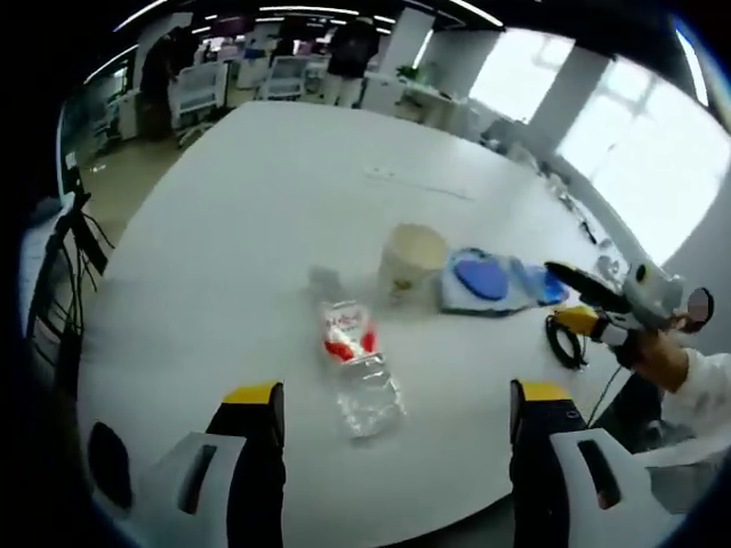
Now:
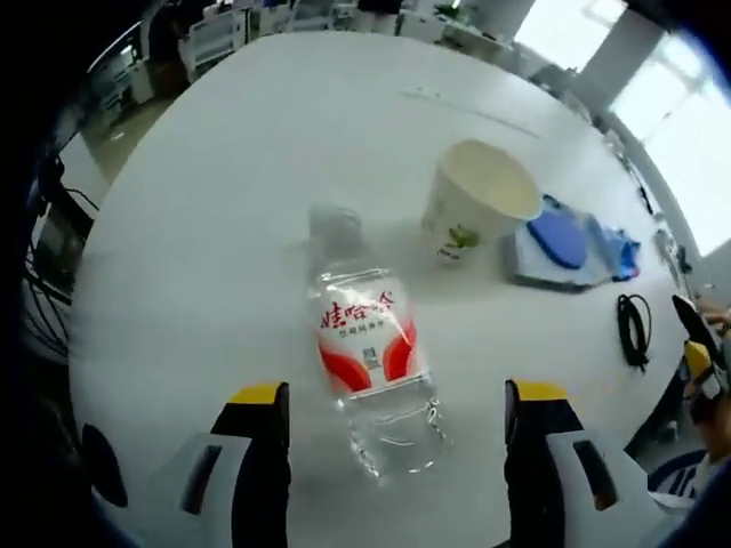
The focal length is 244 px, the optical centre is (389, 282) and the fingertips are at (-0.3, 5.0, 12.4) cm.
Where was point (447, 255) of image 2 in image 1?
[393, 295]
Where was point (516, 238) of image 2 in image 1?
[443, 281]
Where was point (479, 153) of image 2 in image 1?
[411, 232]
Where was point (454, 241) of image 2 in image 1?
[397, 286]
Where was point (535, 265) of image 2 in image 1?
[459, 299]
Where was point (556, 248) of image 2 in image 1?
[478, 286]
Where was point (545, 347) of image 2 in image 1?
[474, 354]
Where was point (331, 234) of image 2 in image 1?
[323, 283]
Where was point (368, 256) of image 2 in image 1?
[345, 294]
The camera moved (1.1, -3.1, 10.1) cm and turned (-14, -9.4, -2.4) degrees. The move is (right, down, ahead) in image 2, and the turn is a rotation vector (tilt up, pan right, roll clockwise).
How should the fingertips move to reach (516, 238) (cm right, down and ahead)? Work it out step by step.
Same point in image 1: (443, 281)
Lens distortion: too large to triangulate
Estimated depth ≈ 20.8 cm
Right of the camera ≈ 12.2 cm
Down from the camera ≈ -4.2 cm
From the fingertips = (right, down, depth) − fingertips = (12.2, -4.2, 20.8) − (-0.3, 5.0, 12.4) = (12.5, -9.2, 8.4) cm
Would closing now pinch that exact spot? no
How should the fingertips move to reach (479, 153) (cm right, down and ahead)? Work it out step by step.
Same point in image 1: (411, 232)
Lens distortion: too large to triangulate
Estimated depth ≈ 13.6 cm
Right of the camera ≈ 5.9 cm
Down from the camera ≈ -8.5 cm
From the fingertips = (right, down, depth) − fingertips = (5.9, -8.5, 13.6) − (-0.3, 5.0, 12.4) = (6.2, -13.5, 1.2) cm
Would closing now pinch that exact spot? no
